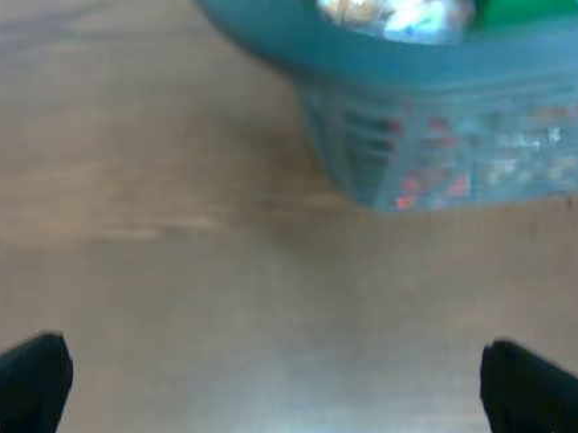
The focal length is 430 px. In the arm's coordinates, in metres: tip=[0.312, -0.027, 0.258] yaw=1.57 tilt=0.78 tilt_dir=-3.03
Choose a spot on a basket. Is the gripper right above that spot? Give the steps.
Basket: at (538, 113)
Where the gripper would land: (307, 352)
Offset right in the picture ≈ 0.100 m
Offset up in the picture ≈ 0.093 m
Picture right, in the arm's axes = (cos(yaw), sin(yaw)) = (cos(1.57), sin(1.57)) = (0.001, 1.000)
Picture up, in the arm's axes = (-sin(yaw), cos(yaw)) = (-1.000, 0.001)
Move = offset right × picture right + offset up × picture up = 0.100 × (0.001, 1.000) + 0.093 × (-1.000, 0.001) = (-0.093, 0.100) m
Goal = tip + move = (0.312, -0.027) + (-0.093, 0.100) = (0.219, 0.073) m
Distance to move = √((-0.093)² + 0.100²) = 0.137 m
Lined up (within 0.02 m)? 0.137 ≥ 0.02, so no
